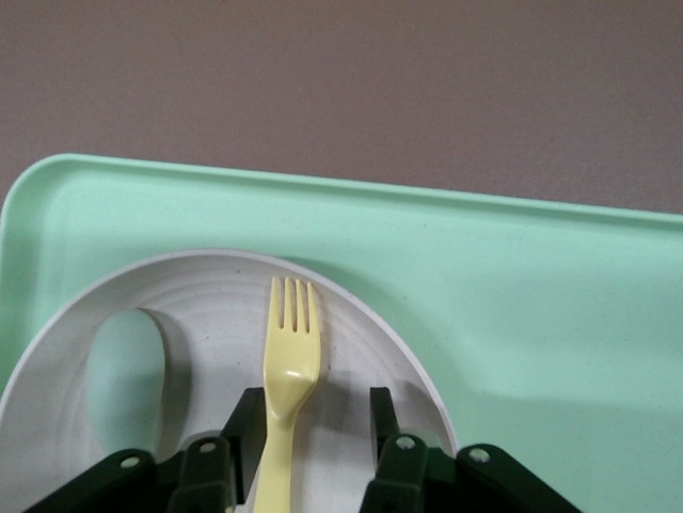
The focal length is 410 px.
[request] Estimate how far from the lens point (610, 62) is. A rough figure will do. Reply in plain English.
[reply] About 17 cm from the camera.
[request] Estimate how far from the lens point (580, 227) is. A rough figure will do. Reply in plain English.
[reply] About 17 cm from the camera.
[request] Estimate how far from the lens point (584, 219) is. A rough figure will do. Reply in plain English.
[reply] About 17 cm from the camera.
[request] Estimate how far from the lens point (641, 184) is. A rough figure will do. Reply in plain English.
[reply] About 17 cm from the camera.
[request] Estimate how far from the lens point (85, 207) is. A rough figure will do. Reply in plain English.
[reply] About 20 cm from the camera.
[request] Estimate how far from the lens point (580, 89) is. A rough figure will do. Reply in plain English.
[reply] About 18 cm from the camera.
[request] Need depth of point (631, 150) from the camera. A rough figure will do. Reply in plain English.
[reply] It's roughly 17 cm from the lens.
